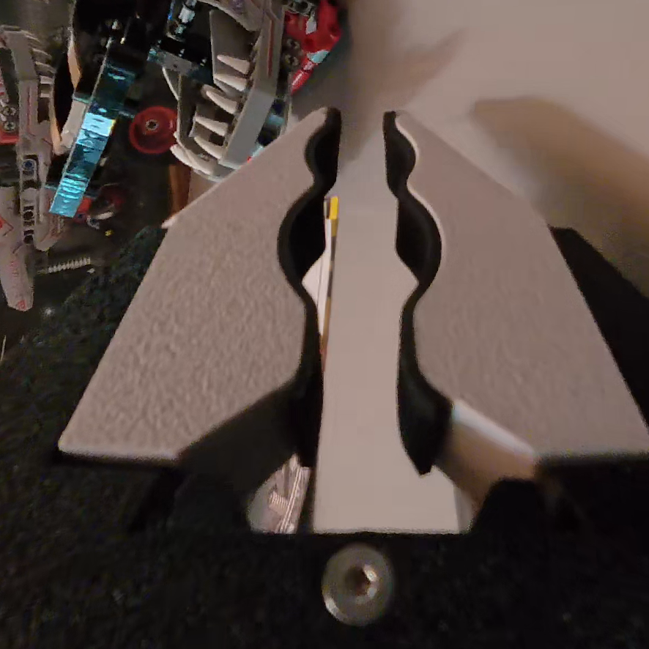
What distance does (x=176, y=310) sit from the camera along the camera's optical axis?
8.5 cm

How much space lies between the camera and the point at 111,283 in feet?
0.292

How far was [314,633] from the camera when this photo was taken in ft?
0.180

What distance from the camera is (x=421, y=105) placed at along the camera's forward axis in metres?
0.173

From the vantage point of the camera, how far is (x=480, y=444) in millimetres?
71

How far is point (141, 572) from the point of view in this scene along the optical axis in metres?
0.059

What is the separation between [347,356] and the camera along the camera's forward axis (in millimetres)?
204

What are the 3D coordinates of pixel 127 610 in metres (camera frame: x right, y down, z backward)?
(-0.016, 0.022, -0.057)

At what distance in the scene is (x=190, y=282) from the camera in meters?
0.089

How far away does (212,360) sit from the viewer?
0.079 metres
